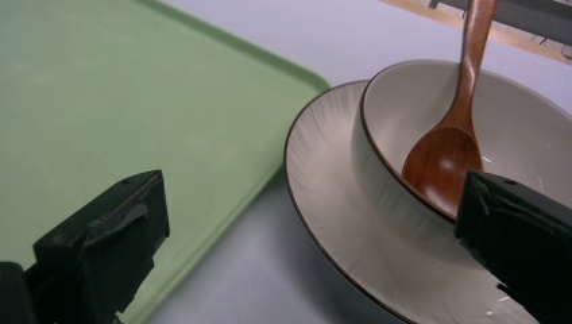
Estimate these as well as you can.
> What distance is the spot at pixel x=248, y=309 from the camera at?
It's about 14.7 centimetres away.
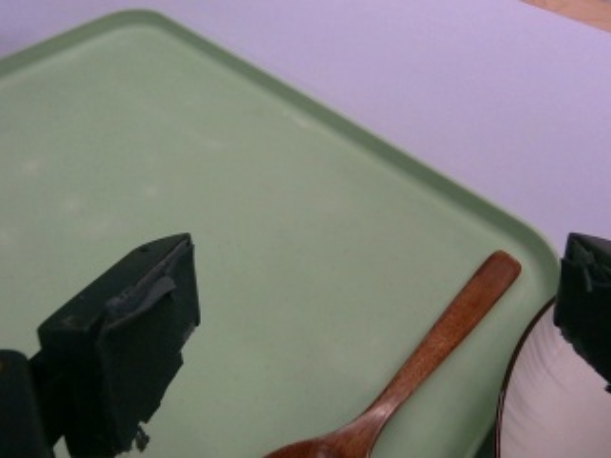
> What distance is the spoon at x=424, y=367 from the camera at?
It's about 16.7 centimetres away.
